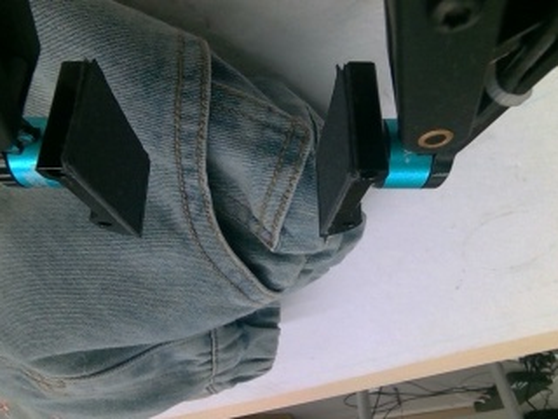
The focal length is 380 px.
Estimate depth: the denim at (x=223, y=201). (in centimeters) 14.5 centimetres.
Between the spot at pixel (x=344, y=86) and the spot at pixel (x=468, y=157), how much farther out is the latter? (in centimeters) 9.9 centimetres.
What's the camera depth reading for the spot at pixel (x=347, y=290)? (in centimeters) 25.5 centimetres.
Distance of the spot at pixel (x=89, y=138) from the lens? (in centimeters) 7.8 centimetres.
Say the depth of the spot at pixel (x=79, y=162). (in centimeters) 7.5 centimetres.
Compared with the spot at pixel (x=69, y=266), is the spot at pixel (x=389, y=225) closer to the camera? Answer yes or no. No.
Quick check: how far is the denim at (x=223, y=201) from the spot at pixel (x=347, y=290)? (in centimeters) 14.1 centimetres.
